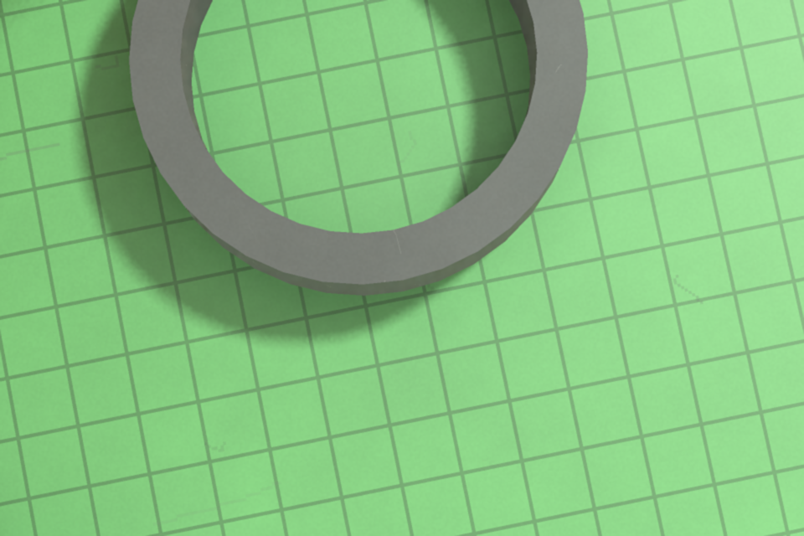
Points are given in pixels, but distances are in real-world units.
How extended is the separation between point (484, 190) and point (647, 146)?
4.7 cm

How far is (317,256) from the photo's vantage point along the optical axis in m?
0.43

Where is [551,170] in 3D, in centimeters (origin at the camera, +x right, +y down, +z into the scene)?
(3.2, -2.1, 43.7)

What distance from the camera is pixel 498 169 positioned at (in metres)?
0.44

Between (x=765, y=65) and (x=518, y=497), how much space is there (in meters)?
0.11

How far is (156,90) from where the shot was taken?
0.44 meters

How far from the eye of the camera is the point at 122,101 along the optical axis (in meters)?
0.46

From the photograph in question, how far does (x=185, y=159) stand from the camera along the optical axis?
1.436 feet

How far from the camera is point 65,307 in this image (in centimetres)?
45.8

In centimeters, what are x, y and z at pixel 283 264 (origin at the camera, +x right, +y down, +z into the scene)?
(-2.5, -0.1, 43.5)

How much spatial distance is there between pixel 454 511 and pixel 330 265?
63mm

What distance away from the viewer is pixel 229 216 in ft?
1.43

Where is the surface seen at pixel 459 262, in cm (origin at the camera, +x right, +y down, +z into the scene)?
(1.2, -0.1, 44.0)

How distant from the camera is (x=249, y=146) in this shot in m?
0.46

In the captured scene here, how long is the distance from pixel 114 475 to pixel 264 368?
0.04 meters

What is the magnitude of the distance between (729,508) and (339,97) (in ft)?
0.41

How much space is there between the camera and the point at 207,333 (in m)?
0.46

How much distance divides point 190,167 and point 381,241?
4.3 cm
